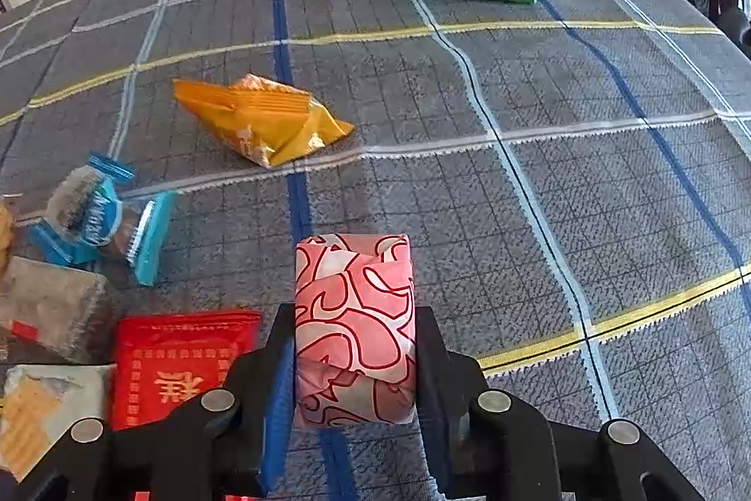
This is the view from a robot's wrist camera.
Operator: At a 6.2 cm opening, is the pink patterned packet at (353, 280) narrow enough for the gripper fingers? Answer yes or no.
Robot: yes
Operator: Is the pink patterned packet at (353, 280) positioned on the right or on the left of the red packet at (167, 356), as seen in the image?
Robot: right
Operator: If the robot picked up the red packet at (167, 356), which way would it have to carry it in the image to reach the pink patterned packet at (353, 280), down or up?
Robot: up
